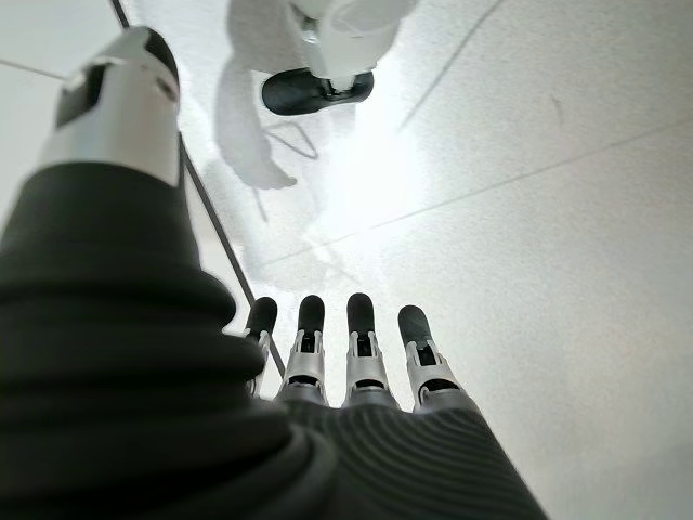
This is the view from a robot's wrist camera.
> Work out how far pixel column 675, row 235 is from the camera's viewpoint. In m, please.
0.488 m
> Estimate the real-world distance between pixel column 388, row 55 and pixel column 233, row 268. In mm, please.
399 mm
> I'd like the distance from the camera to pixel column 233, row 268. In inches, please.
21.5 in
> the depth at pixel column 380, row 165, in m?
0.497 m
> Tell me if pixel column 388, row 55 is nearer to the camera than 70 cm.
yes
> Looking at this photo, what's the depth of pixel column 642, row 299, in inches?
20.6 in
